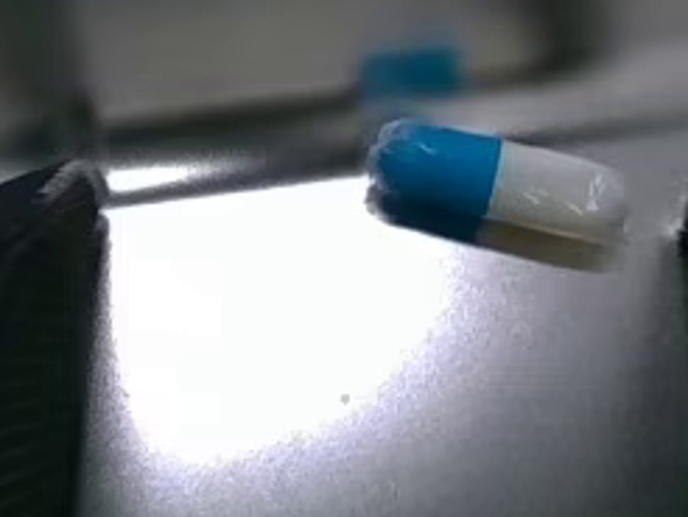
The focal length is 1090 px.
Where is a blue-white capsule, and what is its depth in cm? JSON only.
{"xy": [443, 180], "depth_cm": 10.2}
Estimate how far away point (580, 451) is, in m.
0.093
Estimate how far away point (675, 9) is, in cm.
10.2
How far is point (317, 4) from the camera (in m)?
0.099
